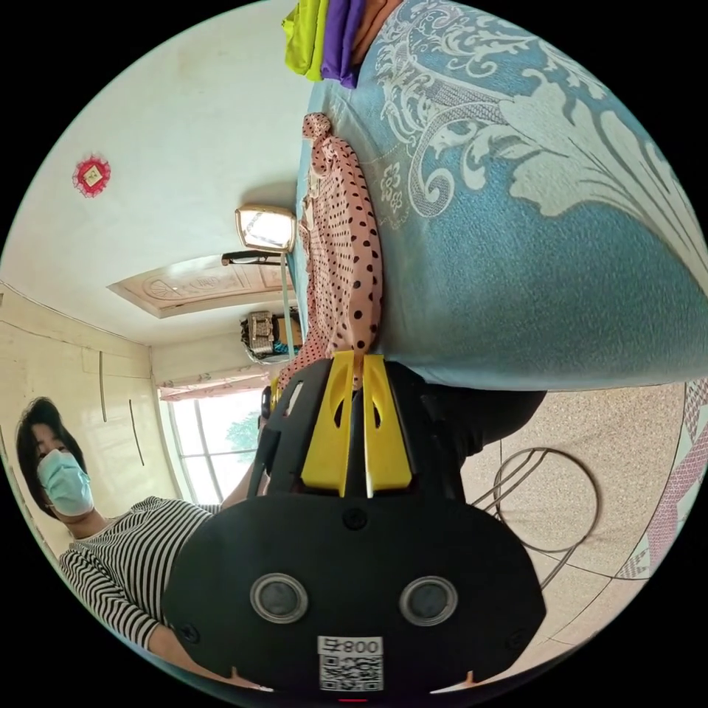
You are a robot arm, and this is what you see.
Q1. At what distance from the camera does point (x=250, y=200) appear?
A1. 1.03 meters.

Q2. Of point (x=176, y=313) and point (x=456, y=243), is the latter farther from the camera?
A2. No.

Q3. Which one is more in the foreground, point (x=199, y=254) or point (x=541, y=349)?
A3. Point (x=541, y=349).

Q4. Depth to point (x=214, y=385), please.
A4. 3.56 meters.

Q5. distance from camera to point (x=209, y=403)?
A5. 3.71 meters.

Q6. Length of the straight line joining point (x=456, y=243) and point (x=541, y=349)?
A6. 0.08 meters.

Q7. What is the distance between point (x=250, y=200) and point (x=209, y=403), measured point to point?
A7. 4.15 meters.

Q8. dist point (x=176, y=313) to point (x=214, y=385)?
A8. 1.74 meters.

